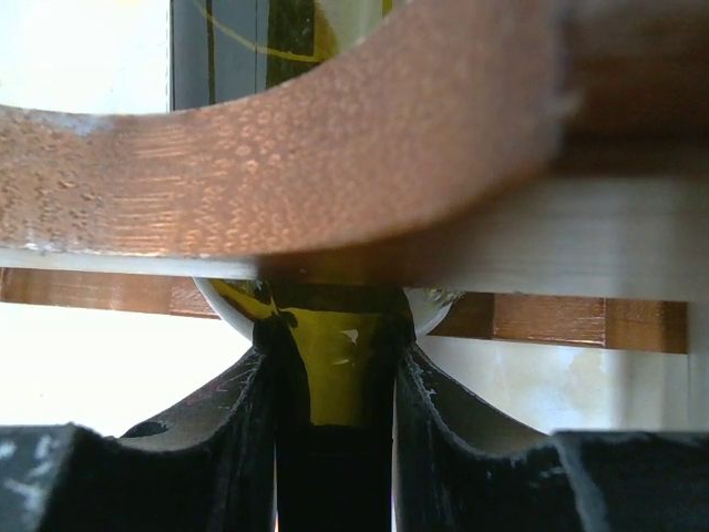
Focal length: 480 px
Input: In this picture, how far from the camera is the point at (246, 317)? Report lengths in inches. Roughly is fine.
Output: approximately 5 inches
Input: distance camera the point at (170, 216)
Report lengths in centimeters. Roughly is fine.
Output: approximately 6 centimeters
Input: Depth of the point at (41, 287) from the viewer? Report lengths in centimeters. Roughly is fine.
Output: approximately 18 centimeters
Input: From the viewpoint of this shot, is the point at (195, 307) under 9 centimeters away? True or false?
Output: false
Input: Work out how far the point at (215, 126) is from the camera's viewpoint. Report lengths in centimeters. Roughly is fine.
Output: approximately 6 centimeters
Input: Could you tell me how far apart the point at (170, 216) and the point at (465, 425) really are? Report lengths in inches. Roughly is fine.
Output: approximately 2 inches
